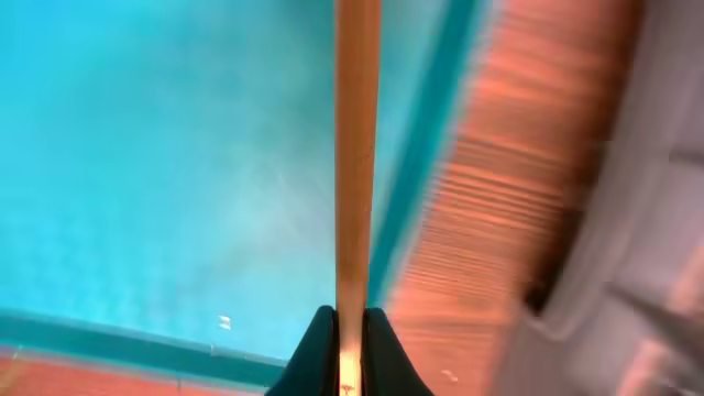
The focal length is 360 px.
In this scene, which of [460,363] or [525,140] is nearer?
[525,140]

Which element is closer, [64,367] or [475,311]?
[475,311]

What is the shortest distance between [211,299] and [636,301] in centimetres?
22.9

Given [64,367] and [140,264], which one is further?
[64,367]

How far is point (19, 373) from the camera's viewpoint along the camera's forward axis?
244mm

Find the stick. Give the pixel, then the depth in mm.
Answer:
(354,154), 70 mm

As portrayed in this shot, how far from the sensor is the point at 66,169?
0.166 m

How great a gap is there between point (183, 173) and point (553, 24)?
0.165 metres

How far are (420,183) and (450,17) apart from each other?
0.068 metres

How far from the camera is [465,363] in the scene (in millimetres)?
216

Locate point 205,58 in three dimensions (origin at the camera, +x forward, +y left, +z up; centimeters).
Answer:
(14.1, 5.7, 5.5)

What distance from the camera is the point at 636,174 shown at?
0.510 ft

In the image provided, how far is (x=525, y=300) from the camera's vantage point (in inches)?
7.53

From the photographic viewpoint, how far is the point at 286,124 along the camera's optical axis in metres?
0.152

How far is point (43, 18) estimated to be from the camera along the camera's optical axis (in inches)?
5.39

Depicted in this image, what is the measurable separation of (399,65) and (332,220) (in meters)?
0.077

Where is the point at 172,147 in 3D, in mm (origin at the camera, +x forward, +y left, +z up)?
(159, 79, 22)

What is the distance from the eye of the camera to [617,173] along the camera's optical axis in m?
0.156
